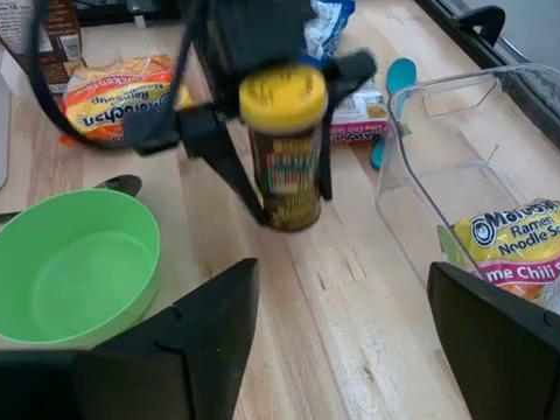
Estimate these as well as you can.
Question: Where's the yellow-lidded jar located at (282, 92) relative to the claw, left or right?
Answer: Left.

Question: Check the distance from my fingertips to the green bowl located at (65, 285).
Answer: 10.9 inches.

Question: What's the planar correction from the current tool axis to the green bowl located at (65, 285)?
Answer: 7.9 inches to the left, 4.0 inches down.

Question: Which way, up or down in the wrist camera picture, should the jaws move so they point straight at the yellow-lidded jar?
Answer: Up.

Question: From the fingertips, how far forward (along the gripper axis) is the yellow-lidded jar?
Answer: 4.6 inches.

